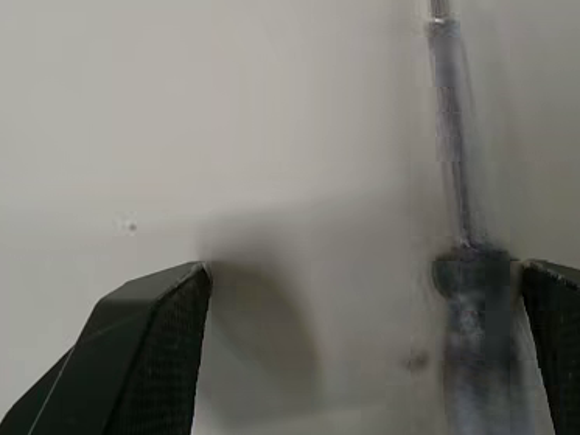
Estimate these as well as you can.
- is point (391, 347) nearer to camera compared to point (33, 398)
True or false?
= false
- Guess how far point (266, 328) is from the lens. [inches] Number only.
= 4
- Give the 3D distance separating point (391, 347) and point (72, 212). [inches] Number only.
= 2
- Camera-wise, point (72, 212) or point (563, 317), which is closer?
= point (563, 317)
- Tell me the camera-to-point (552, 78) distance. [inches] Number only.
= 4
